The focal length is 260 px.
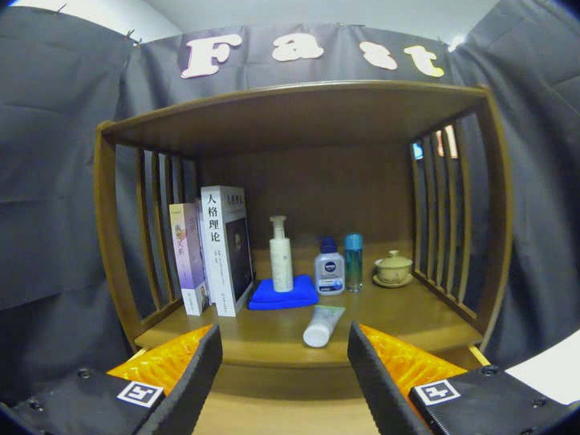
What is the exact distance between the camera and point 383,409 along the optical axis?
0.228 ft

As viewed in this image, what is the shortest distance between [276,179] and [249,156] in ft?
0.309

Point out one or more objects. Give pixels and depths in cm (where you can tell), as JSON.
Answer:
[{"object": "folded blue cloth", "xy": [279, 300], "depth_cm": 47.2}, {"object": "thicker white book", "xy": [225, 248], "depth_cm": 43.3}, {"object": "white sheet", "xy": [579, 363]}, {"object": "slim teal-capped bottle", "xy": [354, 262], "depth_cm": 51.8}, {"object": "saucer", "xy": [393, 283], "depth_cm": 51.1}, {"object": "thin book", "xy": [188, 256], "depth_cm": 43.1}]

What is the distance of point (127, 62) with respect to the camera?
94.3 cm

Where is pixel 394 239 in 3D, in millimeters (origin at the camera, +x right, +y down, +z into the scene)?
(254, 60, 605)

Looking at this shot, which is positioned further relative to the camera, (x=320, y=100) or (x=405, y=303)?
(x=405, y=303)

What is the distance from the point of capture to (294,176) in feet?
2.046

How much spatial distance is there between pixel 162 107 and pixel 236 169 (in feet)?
2.262

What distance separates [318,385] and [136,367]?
32.8 centimetres

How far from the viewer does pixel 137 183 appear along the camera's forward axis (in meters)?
0.410

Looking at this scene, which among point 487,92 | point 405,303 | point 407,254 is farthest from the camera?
point 407,254

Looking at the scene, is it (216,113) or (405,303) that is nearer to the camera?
(216,113)

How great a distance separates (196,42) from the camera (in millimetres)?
1044

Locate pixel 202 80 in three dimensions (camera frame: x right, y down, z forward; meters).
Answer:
(-0.395, -0.718, 0.999)

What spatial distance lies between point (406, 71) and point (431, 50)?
37.5 centimetres

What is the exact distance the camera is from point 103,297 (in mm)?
728

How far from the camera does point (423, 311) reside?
1.271ft

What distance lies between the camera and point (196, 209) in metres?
0.470
